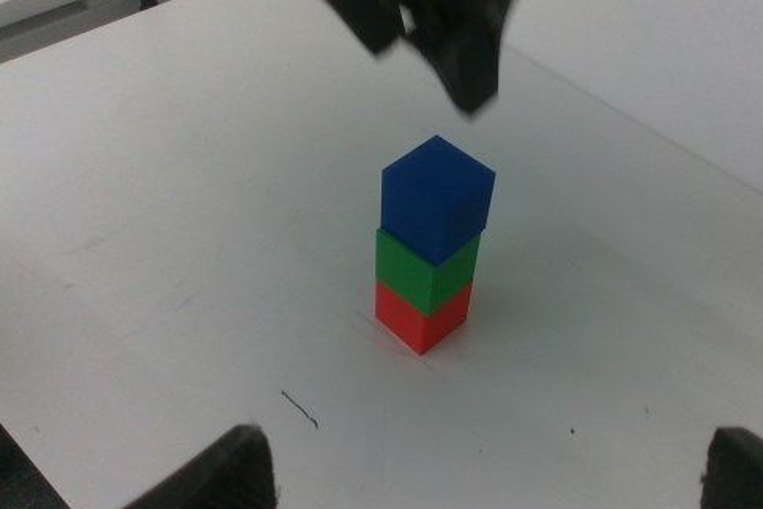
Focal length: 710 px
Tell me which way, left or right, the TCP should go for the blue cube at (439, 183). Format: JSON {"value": "left"}
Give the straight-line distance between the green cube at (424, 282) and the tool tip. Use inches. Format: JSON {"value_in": 13.7}
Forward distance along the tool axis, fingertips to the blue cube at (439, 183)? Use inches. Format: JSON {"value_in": 12.2}
